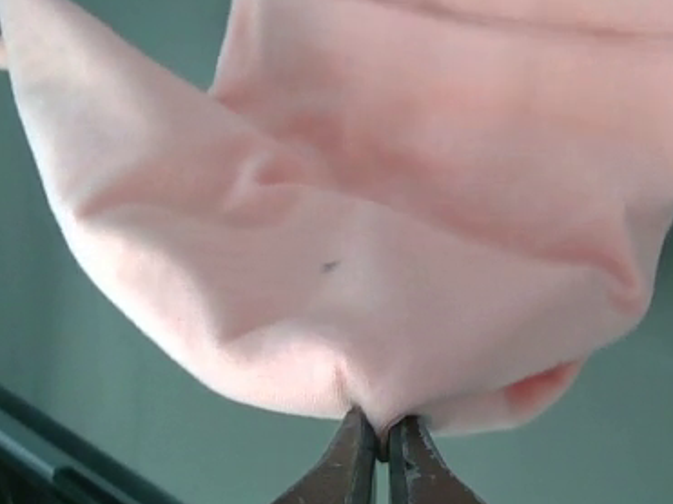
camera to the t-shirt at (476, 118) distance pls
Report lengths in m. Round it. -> 0.26 m.
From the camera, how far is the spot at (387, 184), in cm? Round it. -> 27 cm.
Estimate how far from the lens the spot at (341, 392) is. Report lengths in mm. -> 133 mm.
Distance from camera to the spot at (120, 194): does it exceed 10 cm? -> Yes.
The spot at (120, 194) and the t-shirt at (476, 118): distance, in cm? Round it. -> 13 cm.
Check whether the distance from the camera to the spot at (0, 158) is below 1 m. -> Yes.
